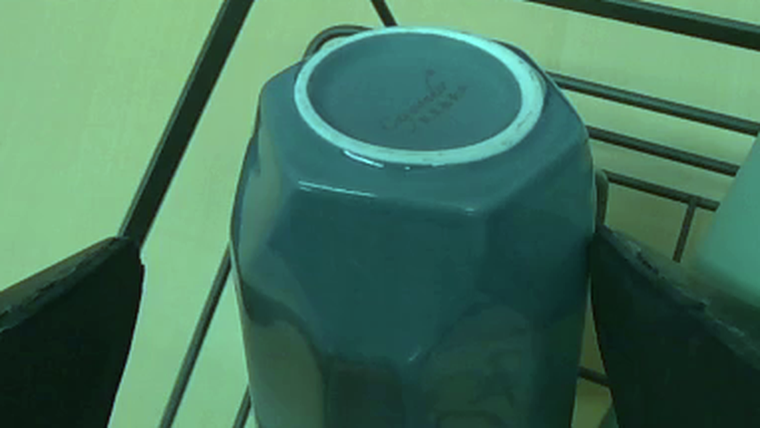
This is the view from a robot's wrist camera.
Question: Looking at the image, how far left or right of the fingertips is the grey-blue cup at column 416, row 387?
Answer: 10 mm to the right

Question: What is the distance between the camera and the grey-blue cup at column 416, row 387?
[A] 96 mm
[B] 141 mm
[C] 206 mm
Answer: B

